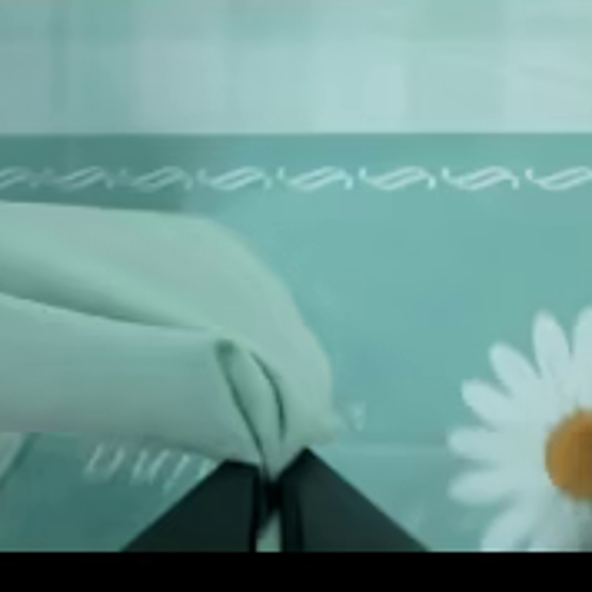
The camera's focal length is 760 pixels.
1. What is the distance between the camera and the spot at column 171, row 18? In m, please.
0.348 m
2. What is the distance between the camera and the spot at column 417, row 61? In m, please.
0.343 m
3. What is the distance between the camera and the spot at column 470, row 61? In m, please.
0.342 m
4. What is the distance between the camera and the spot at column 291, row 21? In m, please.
0.346 m
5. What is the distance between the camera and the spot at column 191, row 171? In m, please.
0.344 m
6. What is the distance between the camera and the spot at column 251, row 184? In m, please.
0.343 m
